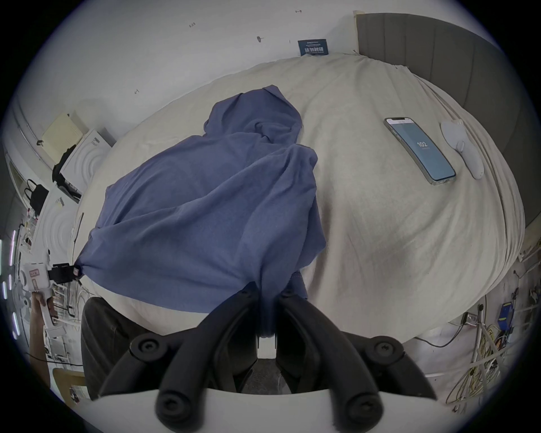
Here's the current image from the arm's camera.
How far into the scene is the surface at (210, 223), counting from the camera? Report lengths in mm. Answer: approximately 168 mm
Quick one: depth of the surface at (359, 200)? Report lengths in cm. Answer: approximately 16 cm
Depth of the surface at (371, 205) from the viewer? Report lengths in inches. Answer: approximately 6 in
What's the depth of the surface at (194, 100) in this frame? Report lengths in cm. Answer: approximately 49 cm
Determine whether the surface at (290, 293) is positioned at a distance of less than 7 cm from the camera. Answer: no
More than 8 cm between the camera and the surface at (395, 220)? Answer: yes
